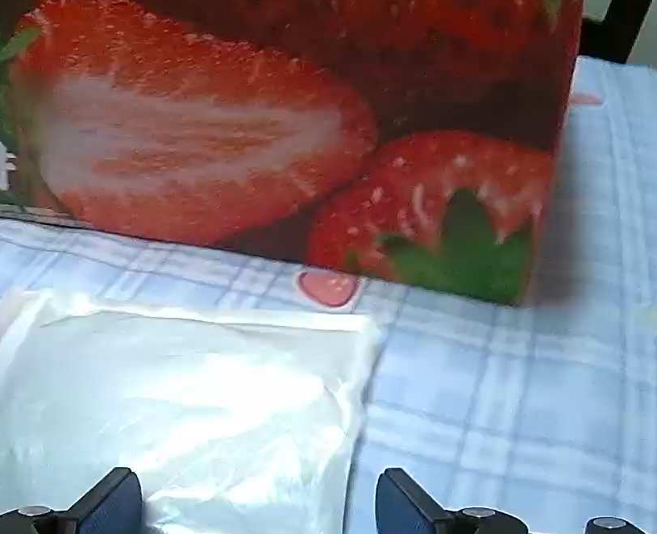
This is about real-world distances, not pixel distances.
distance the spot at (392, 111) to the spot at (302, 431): 4.1 inches
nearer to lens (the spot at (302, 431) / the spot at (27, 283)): The spot at (302, 431)
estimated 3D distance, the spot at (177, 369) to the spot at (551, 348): 5.2 inches
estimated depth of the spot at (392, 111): 7.4 inches
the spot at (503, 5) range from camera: 6.1 inches
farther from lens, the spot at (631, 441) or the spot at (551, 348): The spot at (551, 348)
